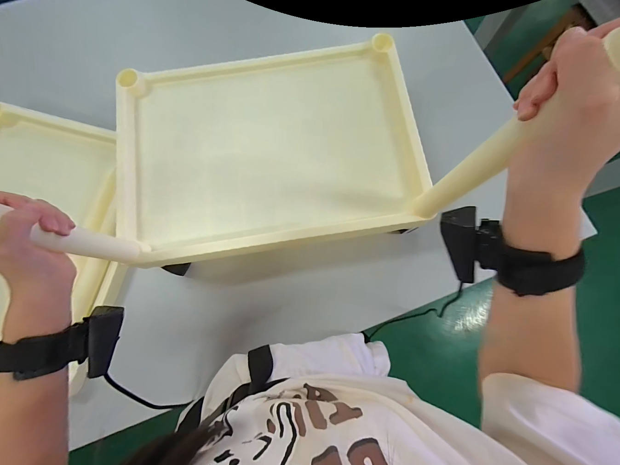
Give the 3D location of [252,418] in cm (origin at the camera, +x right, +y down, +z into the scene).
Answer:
(-4.6, 14.9, 21.5)

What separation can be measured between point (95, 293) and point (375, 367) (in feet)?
1.614

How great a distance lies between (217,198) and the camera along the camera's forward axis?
0.442 metres

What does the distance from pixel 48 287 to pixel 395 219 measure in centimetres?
40.3

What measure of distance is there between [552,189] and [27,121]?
0.816 metres

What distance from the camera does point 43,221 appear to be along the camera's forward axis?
0.792 ft

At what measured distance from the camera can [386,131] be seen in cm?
44.4

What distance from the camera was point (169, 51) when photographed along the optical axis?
42.76 inches

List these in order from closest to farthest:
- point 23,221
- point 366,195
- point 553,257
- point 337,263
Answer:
point 553,257 → point 23,221 → point 366,195 → point 337,263

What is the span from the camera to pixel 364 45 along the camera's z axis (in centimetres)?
46.4

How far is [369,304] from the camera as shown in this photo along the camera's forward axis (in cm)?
51.2

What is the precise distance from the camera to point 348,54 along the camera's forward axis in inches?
18.48

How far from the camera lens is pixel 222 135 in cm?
44.2

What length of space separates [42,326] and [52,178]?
497 mm

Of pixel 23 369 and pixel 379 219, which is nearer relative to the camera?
pixel 23 369

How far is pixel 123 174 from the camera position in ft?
1.400

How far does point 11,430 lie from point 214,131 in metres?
0.408

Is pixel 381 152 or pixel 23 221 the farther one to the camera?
pixel 381 152

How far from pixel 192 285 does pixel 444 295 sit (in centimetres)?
46.5

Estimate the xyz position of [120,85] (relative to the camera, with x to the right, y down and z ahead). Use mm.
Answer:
(-315, -244, 449)

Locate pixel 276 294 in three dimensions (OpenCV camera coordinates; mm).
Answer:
(-62, 116, 504)

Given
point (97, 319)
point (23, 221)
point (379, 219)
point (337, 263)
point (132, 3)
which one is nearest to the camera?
point (23, 221)

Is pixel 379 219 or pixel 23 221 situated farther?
pixel 379 219
